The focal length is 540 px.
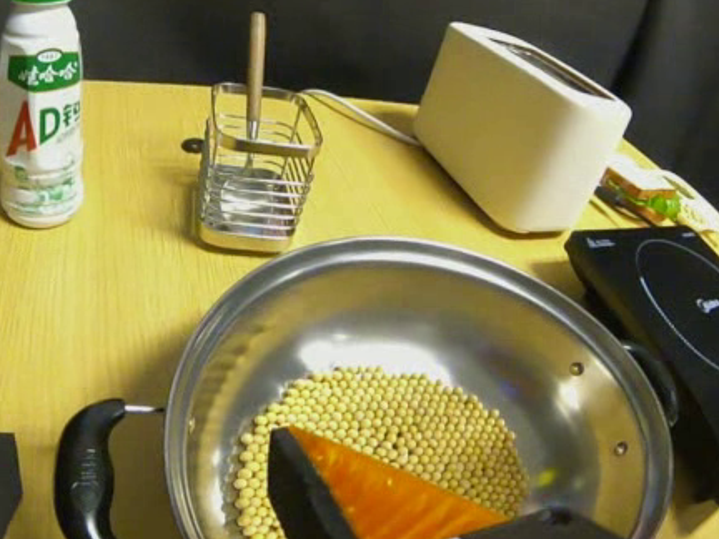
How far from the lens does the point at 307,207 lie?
0.466 m

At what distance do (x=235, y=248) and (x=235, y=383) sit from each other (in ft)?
0.499

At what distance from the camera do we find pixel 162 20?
0.594 meters

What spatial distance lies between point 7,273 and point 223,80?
0.528 m

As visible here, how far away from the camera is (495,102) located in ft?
1.687

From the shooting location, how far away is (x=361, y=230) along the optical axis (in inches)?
18.37

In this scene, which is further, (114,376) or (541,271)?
(541,271)

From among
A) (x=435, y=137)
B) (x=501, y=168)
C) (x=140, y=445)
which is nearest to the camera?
(x=140, y=445)

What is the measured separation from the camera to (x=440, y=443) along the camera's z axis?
297mm

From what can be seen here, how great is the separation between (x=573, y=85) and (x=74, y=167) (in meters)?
0.503

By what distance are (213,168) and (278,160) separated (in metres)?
0.048

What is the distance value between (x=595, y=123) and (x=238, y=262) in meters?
0.349

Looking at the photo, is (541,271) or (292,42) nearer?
(541,271)

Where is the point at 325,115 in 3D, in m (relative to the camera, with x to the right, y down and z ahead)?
(-0.035, -0.210, 0.636)

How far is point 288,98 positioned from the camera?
40.2cm

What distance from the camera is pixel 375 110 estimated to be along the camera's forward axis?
0.691 m

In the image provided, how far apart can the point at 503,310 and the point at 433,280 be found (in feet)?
0.180

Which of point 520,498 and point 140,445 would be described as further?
point 520,498

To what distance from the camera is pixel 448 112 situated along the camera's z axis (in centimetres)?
58.7

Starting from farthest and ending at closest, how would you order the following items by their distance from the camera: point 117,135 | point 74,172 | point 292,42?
point 292,42, point 117,135, point 74,172

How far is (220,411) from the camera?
0.242 meters

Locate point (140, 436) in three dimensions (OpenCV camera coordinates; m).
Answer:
(-0.102, 0.099, 0.245)

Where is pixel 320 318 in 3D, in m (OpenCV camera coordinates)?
(-0.021, 0.031, 0.303)
